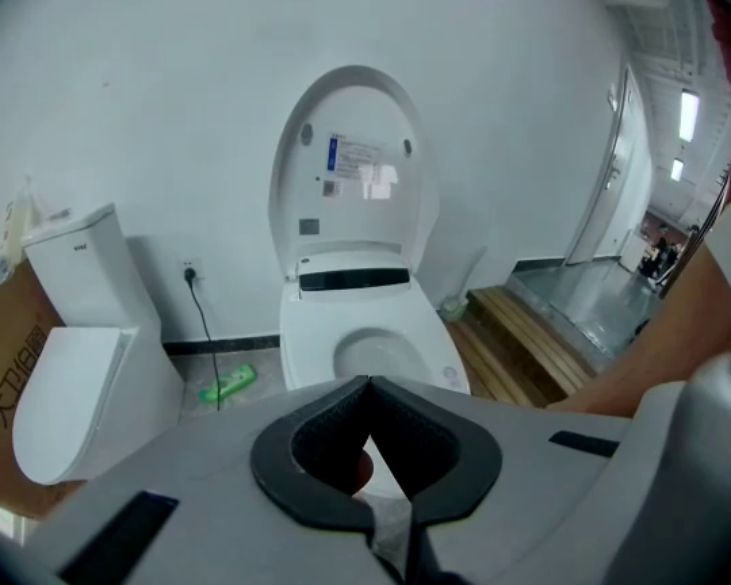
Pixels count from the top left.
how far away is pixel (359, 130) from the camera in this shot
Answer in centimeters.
Looks like 42.7 cm.

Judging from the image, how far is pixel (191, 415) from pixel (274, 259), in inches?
I get 27.4 in.

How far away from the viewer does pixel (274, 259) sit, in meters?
Its depth is about 0.649 m.

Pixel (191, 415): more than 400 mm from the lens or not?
Yep.

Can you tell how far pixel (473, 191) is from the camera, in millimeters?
718 mm or so.

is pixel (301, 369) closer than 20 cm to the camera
Nope.

